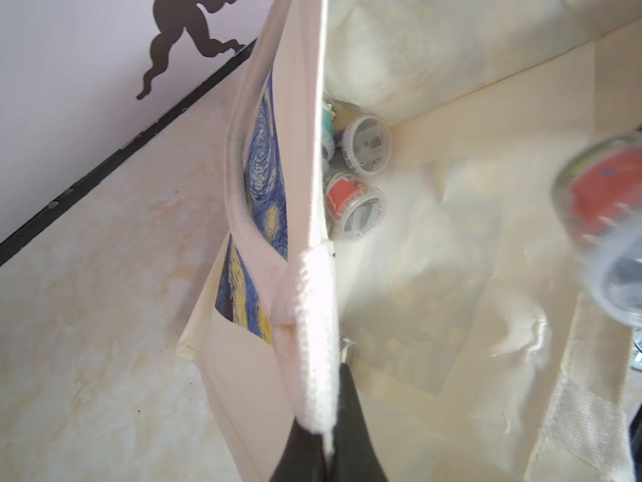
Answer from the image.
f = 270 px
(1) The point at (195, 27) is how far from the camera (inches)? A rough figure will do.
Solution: The distance between the lens and the point at (195, 27) is 16 inches.
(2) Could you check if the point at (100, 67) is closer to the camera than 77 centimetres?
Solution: yes
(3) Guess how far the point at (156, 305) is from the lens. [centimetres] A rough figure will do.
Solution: The z-distance from the camera to the point at (156, 305) is 35 centimetres.
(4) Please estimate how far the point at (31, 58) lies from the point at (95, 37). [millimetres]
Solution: As the crow flies, the point at (31, 58) to the point at (95, 37) is 69 millimetres.
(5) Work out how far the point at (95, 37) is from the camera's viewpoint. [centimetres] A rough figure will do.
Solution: Seen from the camera, the point at (95, 37) lies at a depth of 33 centimetres.
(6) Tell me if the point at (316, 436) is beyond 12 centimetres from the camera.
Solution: no
